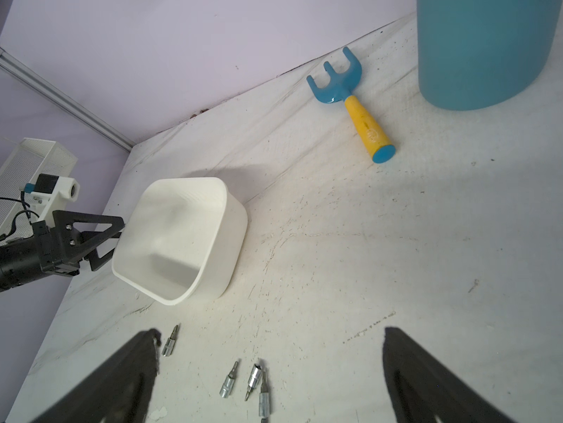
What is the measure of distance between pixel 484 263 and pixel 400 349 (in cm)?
16.8

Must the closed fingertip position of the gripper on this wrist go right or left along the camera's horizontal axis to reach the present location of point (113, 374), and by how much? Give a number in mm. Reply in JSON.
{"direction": "left", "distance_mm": 45}

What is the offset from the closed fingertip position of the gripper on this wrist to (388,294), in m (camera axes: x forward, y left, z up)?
(0.131, -0.104, -0.023)

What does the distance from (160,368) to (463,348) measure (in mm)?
355

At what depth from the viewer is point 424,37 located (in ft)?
0.737

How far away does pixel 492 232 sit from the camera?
0.208 metres

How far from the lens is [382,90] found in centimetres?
32.3

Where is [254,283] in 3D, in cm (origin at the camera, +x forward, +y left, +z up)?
(30.1, 3.5, -8.5)

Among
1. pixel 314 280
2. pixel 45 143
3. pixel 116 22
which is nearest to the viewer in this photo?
pixel 314 280

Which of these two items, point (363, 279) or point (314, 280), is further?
point (314, 280)

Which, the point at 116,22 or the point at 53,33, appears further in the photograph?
the point at 53,33

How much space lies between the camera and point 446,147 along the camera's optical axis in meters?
0.253

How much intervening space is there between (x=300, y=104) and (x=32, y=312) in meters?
0.776

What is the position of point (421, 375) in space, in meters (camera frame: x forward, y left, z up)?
(0.076, -0.042, -0.046)

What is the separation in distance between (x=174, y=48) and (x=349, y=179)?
423 mm

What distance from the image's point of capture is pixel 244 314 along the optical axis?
295 millimetres

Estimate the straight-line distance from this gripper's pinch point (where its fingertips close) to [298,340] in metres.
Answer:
0.173

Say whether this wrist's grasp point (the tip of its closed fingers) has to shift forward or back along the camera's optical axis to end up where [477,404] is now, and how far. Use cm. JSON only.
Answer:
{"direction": "back", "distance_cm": 3.3}

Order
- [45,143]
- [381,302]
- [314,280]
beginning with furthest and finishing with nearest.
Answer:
[45,143], [314,280], [381,302]

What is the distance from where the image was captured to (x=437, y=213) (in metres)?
0.234

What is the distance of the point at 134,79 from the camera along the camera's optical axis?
1.750 ft

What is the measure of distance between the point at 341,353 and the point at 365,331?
0.096ft

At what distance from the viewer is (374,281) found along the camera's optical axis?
237 mm

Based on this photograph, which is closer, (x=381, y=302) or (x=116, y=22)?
(x=381, y=302)

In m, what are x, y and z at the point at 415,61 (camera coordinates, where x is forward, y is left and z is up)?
(0.314, -0.172, 0.181)

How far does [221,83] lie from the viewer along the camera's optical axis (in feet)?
1.653

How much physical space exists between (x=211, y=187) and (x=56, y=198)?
0.786ft
